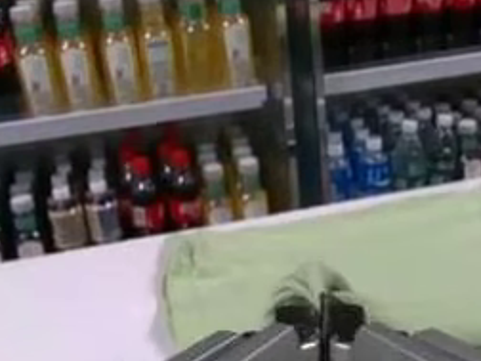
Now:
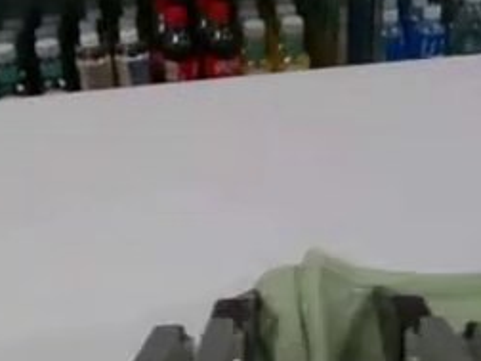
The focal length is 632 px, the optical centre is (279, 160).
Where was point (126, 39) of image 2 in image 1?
[96, 189]
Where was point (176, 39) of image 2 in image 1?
[142, 186]
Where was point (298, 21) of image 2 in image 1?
[253, 162]
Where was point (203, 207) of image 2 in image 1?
[163, 337]
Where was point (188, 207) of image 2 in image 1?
[150, 339]
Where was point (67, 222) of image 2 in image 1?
[53, 359]
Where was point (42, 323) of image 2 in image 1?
out of view
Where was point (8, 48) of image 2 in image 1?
out of view
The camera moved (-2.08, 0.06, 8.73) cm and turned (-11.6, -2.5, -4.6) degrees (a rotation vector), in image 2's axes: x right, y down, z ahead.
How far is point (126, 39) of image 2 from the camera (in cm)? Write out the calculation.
In image 1: (96, 189)
Lens distortion: small
Corrected for the turn = (96, 189) rotated by (11.6, 2.5, 4.6) degrees = (127, 47)
Parallax in y = 47 − 39 = 8 px, too small to triangulate
Depth by eye ≈ 109.7 cm
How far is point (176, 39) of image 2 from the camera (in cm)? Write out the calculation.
In image 1: (142, 186)
Lens distortion: small
Corrected for the turn = (142, 186) rotated by (11.6, 2.5, 4.6) degrees = (173, 47)
Parallax in y = 47 − 39 = 8 px, too small to triangulate
Depth by eye ≈ 110.4 cm
